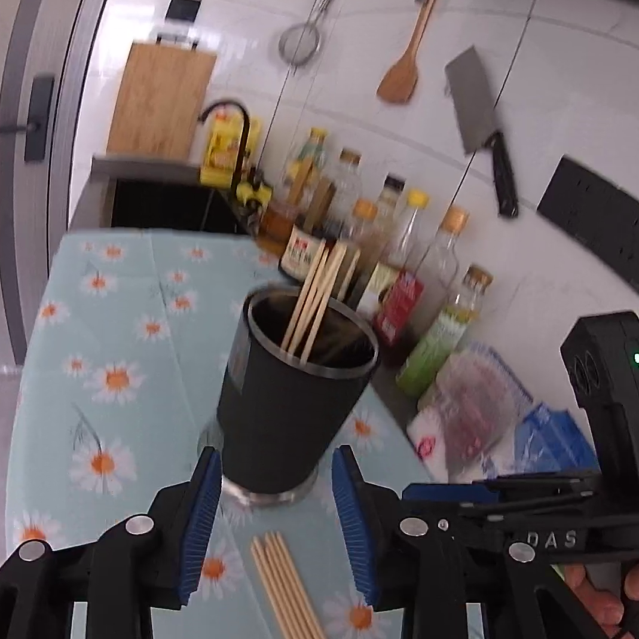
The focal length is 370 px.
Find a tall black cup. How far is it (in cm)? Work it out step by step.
Pixel: (282, 411)
Edge pixels: (223, 380), (347, 415)
Span in the image = √((347 − 223)² + (415 − 380)²) = 129 px
Physical span ≈ 9.4 cm
Distance = focal length × physical span ÷ span in the image = 370 × 9.4 ÷ 129 = 27.0 cm
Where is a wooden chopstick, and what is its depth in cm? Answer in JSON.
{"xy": [278, 602], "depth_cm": 25.0}
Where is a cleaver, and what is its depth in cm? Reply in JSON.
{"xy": [468, 82], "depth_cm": 37.4}
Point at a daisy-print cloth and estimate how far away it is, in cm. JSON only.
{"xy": [129, 346], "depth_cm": 41.6}
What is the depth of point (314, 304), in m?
0.293
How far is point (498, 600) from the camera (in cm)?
5.7
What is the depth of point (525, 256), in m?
0.373
